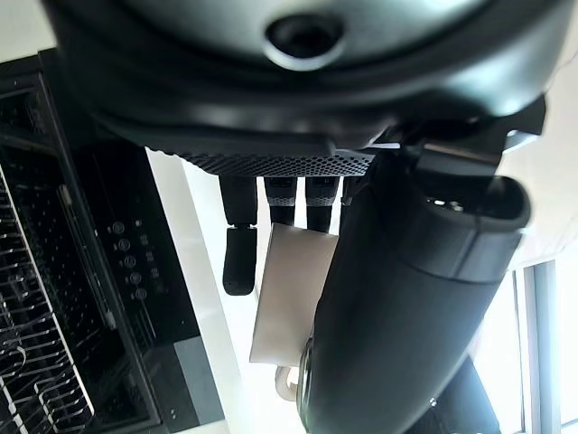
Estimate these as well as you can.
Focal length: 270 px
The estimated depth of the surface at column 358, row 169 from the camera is 0.100 m.
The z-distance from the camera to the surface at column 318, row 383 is 0.088 m.
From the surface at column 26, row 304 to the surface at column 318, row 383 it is 0.520 m.
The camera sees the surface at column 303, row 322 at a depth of 0.137 m.
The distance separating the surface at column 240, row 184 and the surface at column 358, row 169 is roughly 0.061 m.
